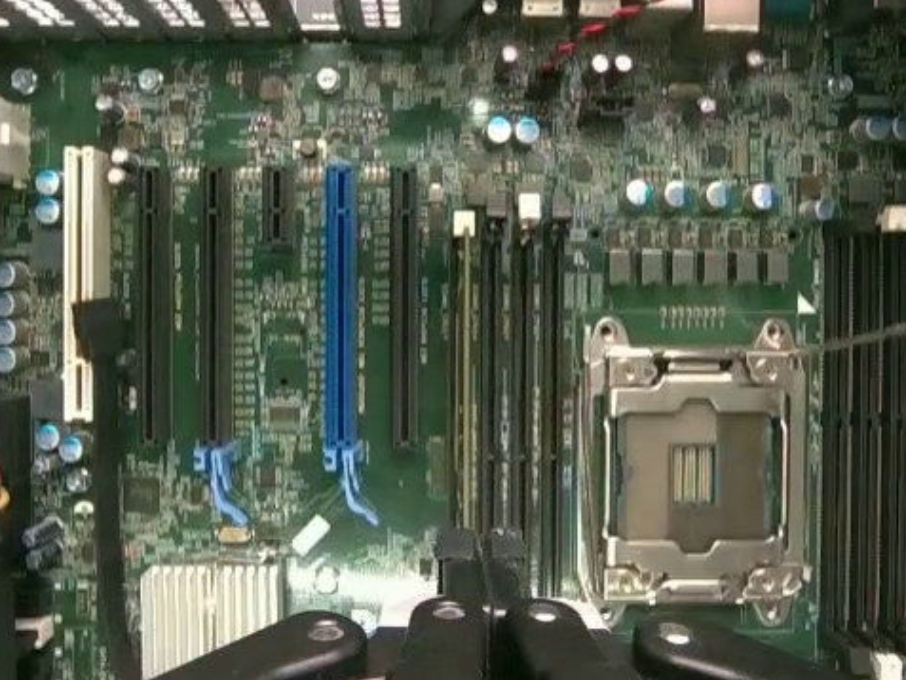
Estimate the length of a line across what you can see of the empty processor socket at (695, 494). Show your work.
Real size ≈ 8.3 cm
Endpoints: (694, 600), (697, 347)
Size in pixels = √((697 - 694)² + (600 - 347)²) = 253 px
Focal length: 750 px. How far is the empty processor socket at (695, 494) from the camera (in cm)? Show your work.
Depth = focal length × real size / size in pixels = 750 × 8.3 / 253 = 24.6 cm
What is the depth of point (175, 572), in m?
0.239
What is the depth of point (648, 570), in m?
0.244
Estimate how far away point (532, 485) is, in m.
0.246
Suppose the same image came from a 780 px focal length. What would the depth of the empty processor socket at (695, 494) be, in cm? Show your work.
Depth = focal length × real size / size in pixels = 780 × 8.3 / 253 = 25.6 cm
